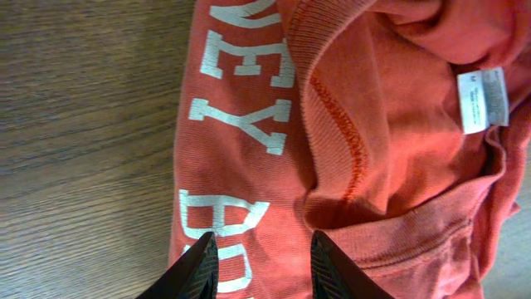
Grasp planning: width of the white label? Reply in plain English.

Close to 2.6 centimeters.

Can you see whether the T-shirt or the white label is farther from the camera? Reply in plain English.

The white label is deeper.

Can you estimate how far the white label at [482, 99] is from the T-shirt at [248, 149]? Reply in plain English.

It's about 13.6 centimeters.

